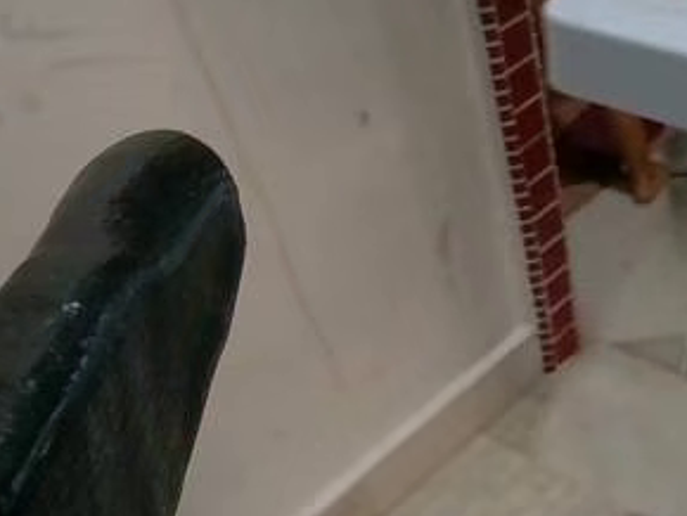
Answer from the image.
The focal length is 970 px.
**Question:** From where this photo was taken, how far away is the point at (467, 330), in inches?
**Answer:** ~44.1 in.

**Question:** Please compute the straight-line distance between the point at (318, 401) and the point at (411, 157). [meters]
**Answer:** ~0.265 m.

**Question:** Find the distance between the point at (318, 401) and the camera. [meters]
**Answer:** ~1.012 m.

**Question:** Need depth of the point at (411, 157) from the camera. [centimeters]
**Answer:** ~97.2 cm.

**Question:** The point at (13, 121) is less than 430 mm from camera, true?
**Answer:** No.

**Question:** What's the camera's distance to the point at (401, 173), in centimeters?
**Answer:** ~97.3 cm.

